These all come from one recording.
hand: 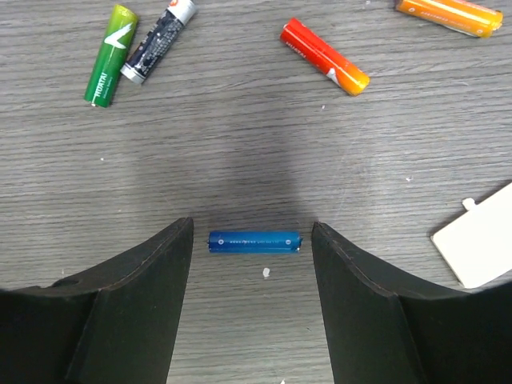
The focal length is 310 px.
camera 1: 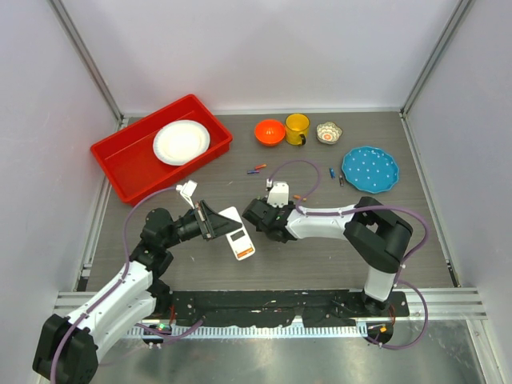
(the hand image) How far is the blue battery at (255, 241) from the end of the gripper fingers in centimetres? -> About 0.8cm.
